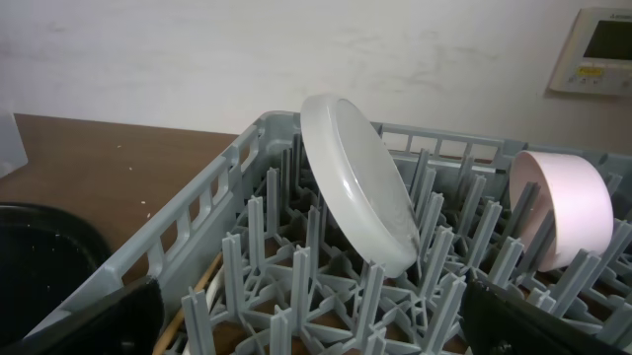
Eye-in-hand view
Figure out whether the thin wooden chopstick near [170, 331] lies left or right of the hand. left
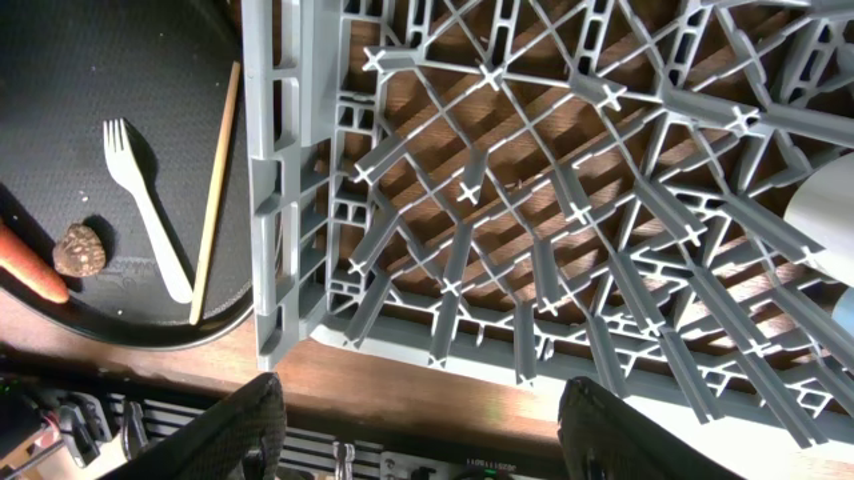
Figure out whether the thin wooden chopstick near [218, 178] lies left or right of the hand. left
